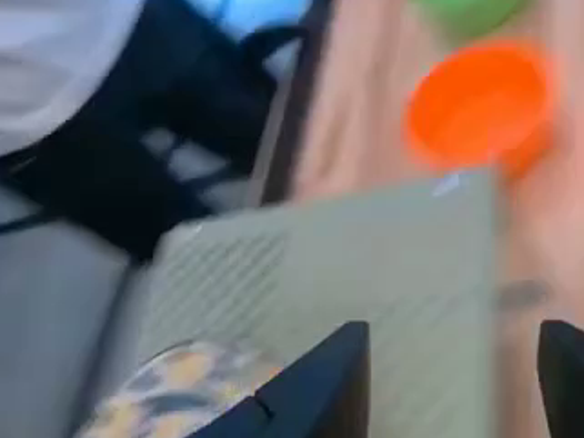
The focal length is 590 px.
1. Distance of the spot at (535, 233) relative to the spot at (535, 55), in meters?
0.135 m
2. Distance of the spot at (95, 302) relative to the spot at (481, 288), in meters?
1.828 m
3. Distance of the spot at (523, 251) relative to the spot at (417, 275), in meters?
0.160 m
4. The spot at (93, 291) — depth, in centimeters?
196.7 cm
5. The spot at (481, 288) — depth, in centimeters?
24.5 cm
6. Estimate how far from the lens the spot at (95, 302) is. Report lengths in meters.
1.931 m
